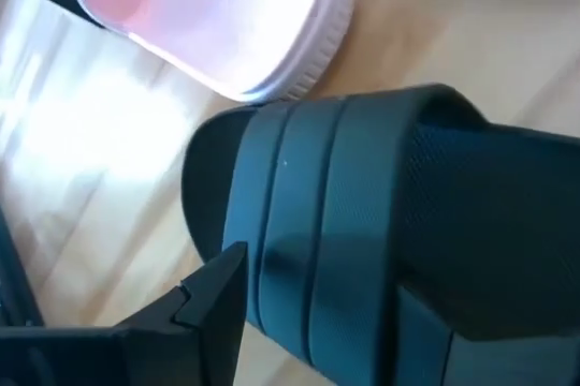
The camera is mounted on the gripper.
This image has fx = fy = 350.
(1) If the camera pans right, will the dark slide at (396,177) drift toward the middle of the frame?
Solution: yes
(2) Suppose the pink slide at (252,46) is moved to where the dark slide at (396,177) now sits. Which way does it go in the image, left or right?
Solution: right
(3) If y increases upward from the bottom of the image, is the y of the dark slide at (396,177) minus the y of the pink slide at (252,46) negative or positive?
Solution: negative
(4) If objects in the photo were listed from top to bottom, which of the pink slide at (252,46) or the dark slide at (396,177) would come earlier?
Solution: the pink slide
